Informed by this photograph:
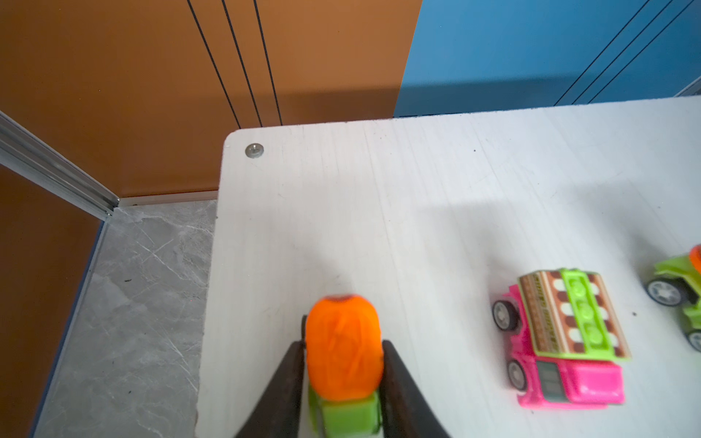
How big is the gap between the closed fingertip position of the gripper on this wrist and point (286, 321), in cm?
3.5

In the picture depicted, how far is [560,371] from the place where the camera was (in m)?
0.090

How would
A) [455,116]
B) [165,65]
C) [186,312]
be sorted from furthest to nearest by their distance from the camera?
[186,312] > [165,65] > [455,116]

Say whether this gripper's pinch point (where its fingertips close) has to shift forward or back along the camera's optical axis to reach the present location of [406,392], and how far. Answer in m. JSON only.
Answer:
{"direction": "back", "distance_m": 0.027}

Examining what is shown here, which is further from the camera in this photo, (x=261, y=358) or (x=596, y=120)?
(x=596, y=120)

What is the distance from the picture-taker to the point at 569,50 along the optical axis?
0.381m

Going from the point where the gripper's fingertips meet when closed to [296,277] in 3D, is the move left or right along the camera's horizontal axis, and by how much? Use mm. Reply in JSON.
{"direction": "left", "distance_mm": 23}

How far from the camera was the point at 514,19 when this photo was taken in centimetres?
33.2

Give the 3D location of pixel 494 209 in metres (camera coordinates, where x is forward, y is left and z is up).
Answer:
(0.149, -0.092, 0.003)

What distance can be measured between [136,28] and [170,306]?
399 millimetres

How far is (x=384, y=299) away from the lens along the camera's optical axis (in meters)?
0.123

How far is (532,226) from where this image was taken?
14.4 centimetres

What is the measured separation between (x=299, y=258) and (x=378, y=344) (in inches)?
2.40

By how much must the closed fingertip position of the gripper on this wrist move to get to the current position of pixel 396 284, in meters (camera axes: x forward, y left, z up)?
(0.033, -0.029, 0.017)

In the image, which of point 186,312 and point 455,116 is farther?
point 186,312

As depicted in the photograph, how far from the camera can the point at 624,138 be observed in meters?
0.178

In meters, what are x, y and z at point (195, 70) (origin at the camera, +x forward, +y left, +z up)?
(0.342, 0.204, 0.186)

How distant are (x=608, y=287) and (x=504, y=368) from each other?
76 mm

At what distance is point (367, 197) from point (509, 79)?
1.404 ft

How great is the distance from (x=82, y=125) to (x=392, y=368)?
0.564 m

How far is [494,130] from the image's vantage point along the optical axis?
178mm

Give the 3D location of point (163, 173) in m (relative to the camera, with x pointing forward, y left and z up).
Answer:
(0.511, 0.370, 0.079)

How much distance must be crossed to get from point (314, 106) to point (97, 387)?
1.797 ft

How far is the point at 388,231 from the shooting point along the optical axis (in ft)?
0.459

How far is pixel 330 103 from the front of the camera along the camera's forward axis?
413 mm

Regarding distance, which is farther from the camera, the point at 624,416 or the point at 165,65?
the point at 165,65

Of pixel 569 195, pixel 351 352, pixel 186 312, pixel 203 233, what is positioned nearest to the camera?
pixel 351 352
